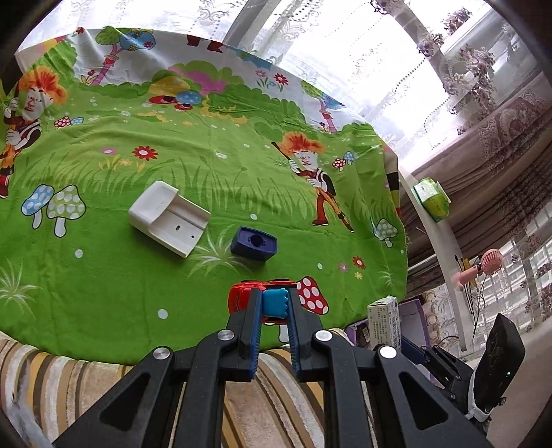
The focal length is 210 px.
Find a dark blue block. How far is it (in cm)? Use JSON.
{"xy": [250, 243], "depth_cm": 24.2}
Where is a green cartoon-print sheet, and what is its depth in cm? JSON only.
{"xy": [116, 112], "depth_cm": 25.2}
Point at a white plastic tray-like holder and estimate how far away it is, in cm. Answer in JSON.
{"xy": [171, 220], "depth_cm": 22.7}
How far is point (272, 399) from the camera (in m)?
0.130
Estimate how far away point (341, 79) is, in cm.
50.7
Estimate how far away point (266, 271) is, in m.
0.263
